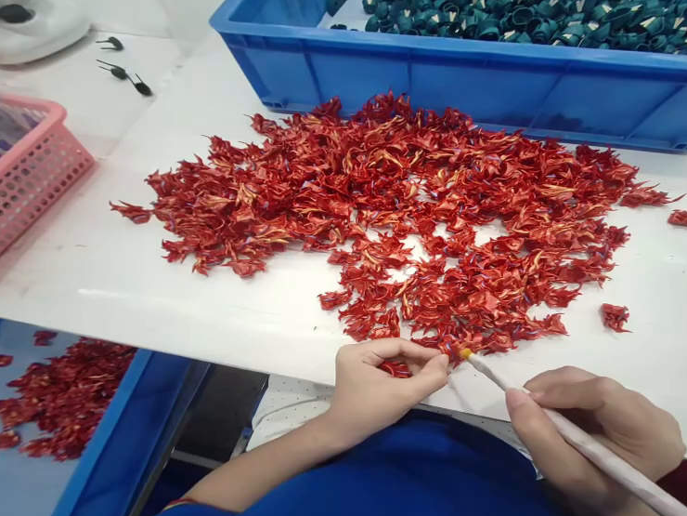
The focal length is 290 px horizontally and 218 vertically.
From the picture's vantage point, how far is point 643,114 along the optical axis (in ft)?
1.026

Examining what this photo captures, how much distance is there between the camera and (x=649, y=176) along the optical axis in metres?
0.323

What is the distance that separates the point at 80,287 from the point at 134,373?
167 mm

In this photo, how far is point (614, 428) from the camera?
0.346 feet

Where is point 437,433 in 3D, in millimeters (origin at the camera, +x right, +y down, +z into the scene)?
(102, 254, 279)

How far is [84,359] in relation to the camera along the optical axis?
537 mm

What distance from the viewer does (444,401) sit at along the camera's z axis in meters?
0.242

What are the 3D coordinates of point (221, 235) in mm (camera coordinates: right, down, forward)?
(-133, -30, 358)

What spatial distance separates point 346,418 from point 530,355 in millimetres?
190

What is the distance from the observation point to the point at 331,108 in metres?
0.421

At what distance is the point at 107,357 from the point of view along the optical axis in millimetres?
536

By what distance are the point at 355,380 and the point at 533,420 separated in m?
0.112

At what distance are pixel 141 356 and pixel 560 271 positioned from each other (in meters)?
0.548

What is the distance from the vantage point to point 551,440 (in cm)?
11.6

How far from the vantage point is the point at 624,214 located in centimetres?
30.5

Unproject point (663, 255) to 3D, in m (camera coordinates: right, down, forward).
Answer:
(0.353, -0.005, 0.274)

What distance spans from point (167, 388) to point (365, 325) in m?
0.407
